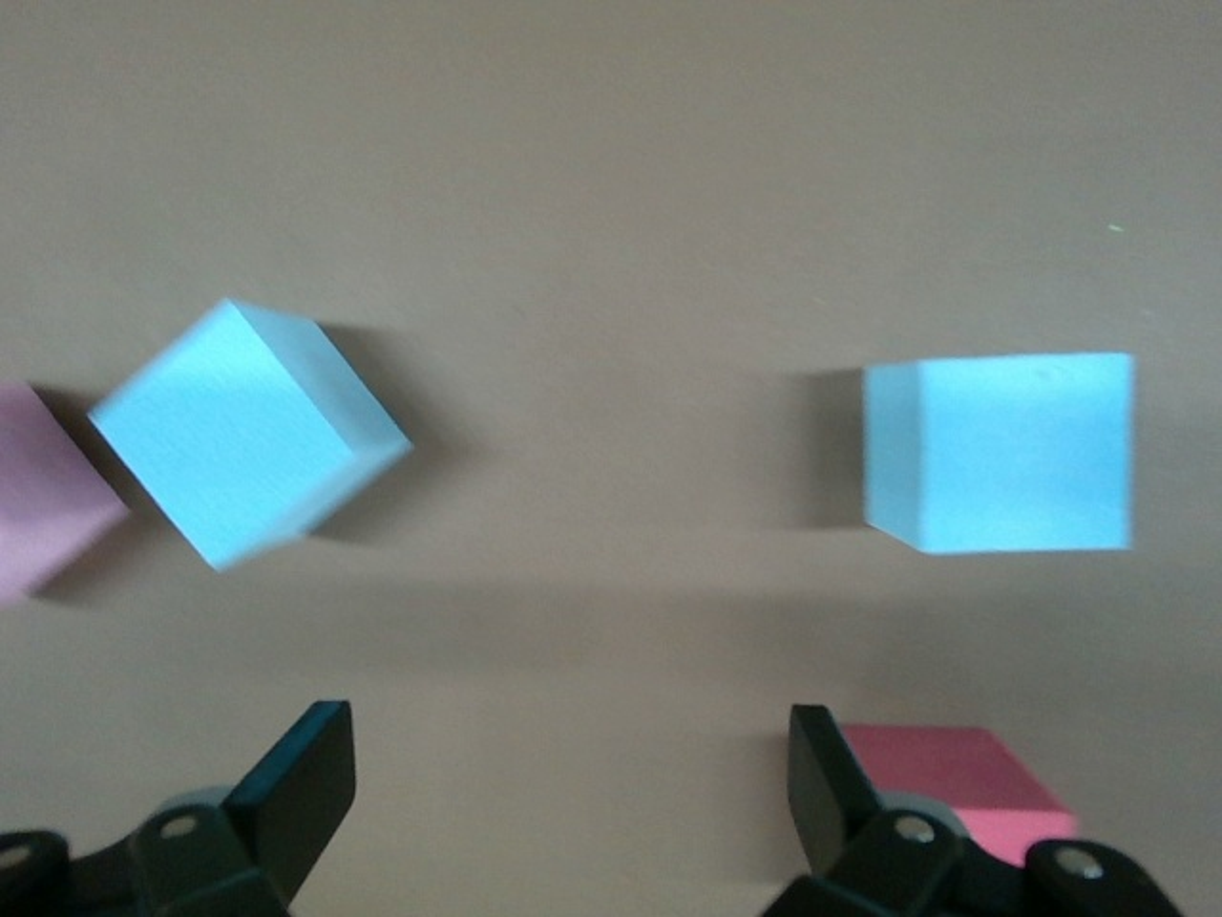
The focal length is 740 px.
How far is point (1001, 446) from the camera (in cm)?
22.0
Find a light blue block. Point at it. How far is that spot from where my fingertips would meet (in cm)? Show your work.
Where the fingertips would meet: at (570, 746), depth ≈ 16.4 cm
Light blue block: at (995, 453), depth ≈ 22.0 cm
Forward = object depth − fingertip depth = 22.0 − 16.4 = 5.6 cm
Right of the fingertips ≈ 12.4 cm
Down from the fingertips ≈ -6.6 cm
Straight-line distance = √(forward² + right² + down²) = √(5.6² + 12.4² + (-6.6)²) = 15.1 cm
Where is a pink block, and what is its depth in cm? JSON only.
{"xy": [58, 505], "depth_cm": 26.4}
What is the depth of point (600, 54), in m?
0.272
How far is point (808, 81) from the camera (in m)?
0.270
